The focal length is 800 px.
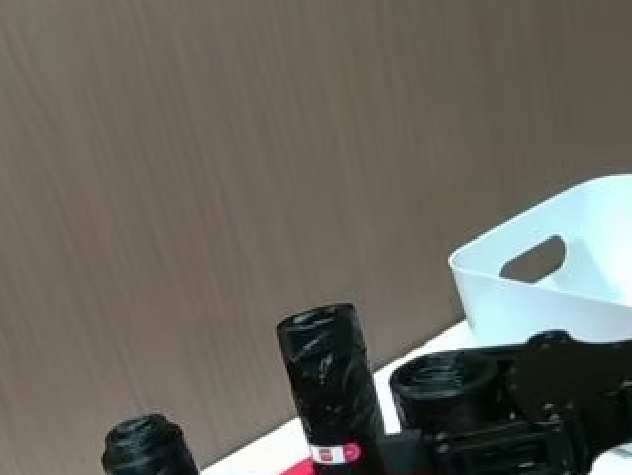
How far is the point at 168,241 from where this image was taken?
0.579 m

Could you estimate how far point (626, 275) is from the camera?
69.1 centimetres

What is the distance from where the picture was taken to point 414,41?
681mm

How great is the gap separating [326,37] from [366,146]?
0.094 metres

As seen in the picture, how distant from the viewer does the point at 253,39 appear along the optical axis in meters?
0.600

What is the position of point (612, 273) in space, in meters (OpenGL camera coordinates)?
(0.242, -0.031, -0.692)

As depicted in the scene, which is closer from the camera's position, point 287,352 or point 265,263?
point 287,352

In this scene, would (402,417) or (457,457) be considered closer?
(457,457)

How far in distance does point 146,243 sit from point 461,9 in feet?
1.118

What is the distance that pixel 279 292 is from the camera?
63.7 centimetres

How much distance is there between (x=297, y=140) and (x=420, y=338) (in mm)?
220

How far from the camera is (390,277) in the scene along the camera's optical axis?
69.9 cm

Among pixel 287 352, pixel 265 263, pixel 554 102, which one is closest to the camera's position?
pixel 287 352

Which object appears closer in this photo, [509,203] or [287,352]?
[287,352]

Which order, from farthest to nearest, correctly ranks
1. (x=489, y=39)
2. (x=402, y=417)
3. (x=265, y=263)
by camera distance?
(x=489, y=39), (x=265, y=263), (x=402, y=417)

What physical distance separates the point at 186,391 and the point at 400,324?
20.9 cm

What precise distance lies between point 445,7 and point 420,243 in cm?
19.9

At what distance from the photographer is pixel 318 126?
64.0 centimetres

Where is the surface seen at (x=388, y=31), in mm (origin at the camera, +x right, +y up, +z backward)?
(57, 166, -666)

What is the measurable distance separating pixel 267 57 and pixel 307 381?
0.929 feet

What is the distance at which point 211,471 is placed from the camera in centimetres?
61.4

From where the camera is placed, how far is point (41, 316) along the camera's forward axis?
530 mm

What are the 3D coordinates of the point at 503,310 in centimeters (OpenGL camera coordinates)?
(12.5, -5.0, -55.7)
